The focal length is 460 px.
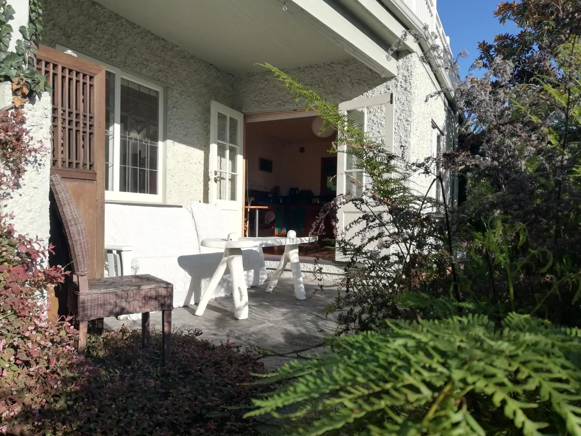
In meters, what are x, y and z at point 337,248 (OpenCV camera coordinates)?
(0.18, 0.12, 1.76)

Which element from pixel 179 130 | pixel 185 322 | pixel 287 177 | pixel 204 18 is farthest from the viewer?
pixel 287 177

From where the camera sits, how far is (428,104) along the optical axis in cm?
637

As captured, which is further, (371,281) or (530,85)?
(530,85)

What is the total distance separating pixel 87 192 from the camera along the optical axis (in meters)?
2.80

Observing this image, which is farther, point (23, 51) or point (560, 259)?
point (23, 51)

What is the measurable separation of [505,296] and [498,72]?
140 inches

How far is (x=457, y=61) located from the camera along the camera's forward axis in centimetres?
469

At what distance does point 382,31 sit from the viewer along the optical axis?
509 centimetres

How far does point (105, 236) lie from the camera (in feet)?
13.4

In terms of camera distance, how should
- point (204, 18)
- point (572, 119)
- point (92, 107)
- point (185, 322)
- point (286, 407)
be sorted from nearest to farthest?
1. point (572, 119)
2. point (286, 407)
3. point (92, 107)
4. point (185, 322)
5. point (204, 18)

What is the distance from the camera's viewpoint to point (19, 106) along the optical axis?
6.78 ft

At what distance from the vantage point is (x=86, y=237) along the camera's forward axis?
214 centimetres

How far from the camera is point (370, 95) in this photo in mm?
5789

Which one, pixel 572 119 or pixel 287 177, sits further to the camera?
pixel 287 177

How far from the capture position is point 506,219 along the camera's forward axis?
1.26 metres

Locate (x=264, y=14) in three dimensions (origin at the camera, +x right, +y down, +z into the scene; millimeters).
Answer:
(-270, -2106, 4751)

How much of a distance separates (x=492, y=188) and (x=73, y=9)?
4483 millimetres

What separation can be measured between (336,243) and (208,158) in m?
4.83

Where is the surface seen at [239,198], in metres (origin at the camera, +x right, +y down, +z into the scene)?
(-0.76, -0.30, 6.91)

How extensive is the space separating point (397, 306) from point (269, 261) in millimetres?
5357

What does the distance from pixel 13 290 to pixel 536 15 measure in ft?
26.6

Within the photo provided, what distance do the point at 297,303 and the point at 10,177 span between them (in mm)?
2812
